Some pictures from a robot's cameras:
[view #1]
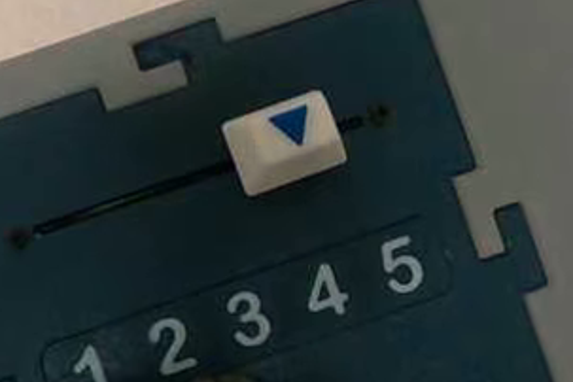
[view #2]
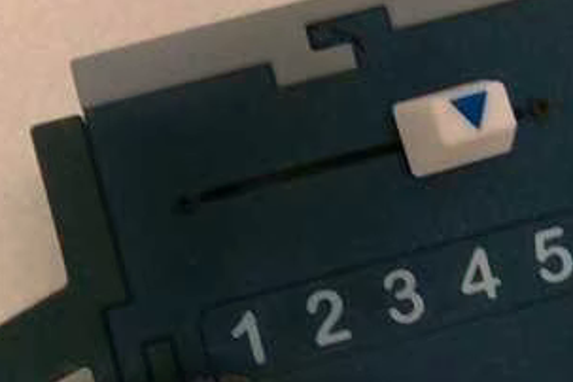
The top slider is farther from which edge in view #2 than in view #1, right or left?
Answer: Left.
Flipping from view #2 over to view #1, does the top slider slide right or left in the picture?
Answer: Left.
